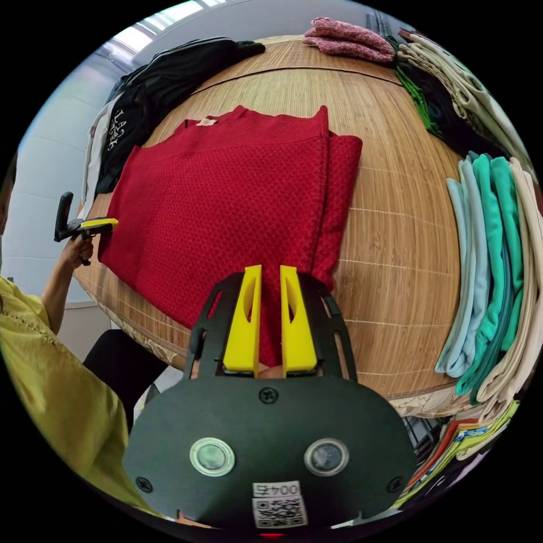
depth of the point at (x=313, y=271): 15.6cm
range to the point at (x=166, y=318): 25.5cm
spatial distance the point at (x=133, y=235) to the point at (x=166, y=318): 18.6cm
